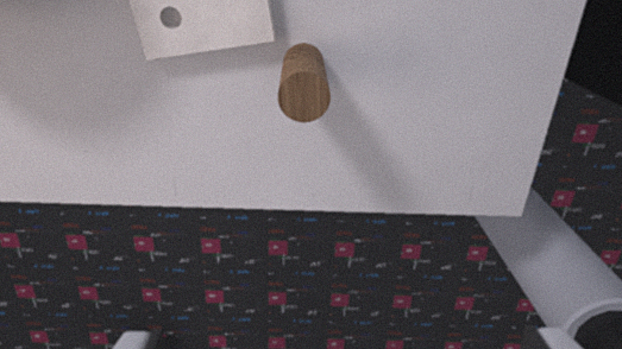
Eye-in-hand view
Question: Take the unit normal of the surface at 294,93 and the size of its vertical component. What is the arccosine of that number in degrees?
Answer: 0 degrees.

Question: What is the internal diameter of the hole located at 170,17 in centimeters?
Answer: 1.6 centimetres.

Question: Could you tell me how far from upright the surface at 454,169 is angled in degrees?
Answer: 90 degrees.

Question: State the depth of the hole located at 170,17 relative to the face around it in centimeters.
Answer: 1.0 centimetres.

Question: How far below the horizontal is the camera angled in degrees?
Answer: 62 degrees.

